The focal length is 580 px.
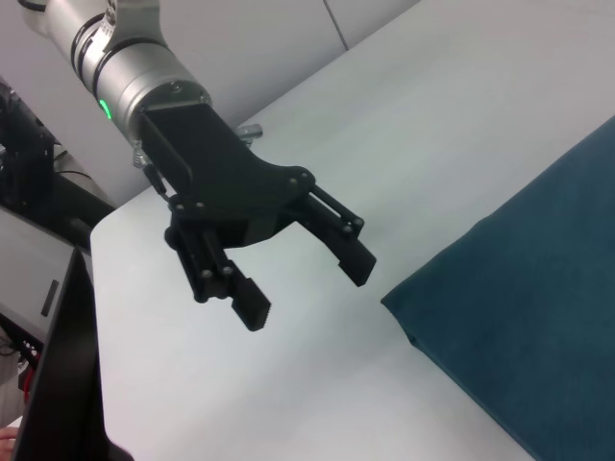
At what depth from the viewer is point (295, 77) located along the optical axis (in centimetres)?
81.3

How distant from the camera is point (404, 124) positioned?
595 millimetres

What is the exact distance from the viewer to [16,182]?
150.0cm

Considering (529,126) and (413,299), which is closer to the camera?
(413,299)

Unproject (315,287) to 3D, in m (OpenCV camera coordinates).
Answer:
(0.002, 0.045, 0.475)

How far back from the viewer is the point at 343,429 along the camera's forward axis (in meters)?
0.36

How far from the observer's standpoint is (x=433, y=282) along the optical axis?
1.359 ft

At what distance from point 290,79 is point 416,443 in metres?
0.59

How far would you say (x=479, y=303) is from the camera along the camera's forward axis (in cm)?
38.5

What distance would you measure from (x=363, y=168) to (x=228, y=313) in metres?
0.19

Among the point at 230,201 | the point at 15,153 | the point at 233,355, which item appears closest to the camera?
the point at 230,201

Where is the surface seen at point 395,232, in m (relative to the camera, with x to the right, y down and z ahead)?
(0.067, 0.000, 0.476)

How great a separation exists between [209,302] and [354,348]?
178mm

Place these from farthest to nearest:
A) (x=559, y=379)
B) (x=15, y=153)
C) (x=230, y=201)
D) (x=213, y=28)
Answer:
(x=15, y=153) > (x=213, y=28) > (x=559, y=379) > (x=230, y=201)

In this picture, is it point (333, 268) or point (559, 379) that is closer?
point (559, 379)

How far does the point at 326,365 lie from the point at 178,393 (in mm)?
134

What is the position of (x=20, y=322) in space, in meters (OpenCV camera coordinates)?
(-0.820, 0.250, 1.646)

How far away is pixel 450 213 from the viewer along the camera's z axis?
0.46 m

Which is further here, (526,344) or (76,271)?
(76,271)

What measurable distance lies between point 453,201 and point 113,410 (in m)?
0.33

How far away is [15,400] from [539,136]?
1.61 m

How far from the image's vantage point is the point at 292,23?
774 mm

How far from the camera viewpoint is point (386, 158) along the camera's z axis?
1.850 ft
